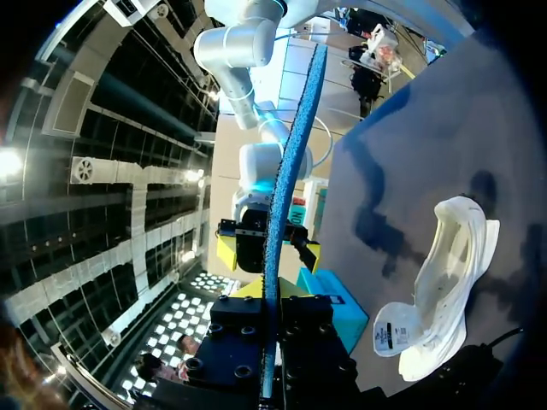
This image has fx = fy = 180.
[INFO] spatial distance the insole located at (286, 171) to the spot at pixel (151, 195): 6.35 m.
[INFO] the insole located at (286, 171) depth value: 0.08 m.
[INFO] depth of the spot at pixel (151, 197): 5.05 m.
